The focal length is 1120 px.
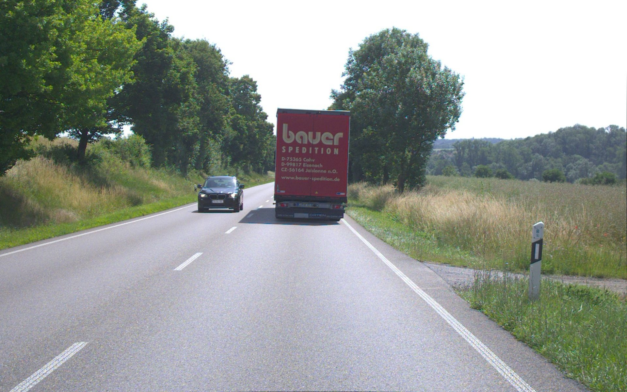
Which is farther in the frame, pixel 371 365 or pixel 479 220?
pixel 479 220

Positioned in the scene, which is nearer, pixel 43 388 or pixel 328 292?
pixel 43 388

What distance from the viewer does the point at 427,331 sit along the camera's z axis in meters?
11.2

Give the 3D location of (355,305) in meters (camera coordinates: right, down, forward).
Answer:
(0.53, 1.36, 13.51)

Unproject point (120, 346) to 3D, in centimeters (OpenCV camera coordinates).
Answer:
(-172, 138, 1008)

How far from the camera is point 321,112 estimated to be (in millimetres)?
38252

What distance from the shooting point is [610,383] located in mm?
7915

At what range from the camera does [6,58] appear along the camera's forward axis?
27660 mm

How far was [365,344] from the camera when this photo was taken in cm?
1027

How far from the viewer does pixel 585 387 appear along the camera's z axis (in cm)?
834

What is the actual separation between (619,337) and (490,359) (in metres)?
1.33

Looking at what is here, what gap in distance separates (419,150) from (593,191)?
28627mm

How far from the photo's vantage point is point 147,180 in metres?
64.2

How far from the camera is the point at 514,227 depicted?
25.5 m

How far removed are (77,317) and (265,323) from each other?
6.82 feet

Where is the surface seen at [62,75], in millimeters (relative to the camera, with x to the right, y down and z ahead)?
(-6675, -3105, 29993)

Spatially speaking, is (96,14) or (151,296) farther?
(96,14)

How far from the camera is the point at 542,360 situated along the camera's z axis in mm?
9393

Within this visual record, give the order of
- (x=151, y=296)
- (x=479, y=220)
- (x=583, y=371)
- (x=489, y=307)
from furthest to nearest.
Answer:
(x=479, y=220) → (x=151, y=296) → (x=489, y=307) → (x=583, y=371)

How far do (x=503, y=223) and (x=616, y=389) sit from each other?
17732 mm

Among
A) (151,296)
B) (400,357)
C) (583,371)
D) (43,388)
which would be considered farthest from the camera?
(151,296)

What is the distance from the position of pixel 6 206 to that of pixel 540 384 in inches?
1105

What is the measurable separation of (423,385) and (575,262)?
13816 mm
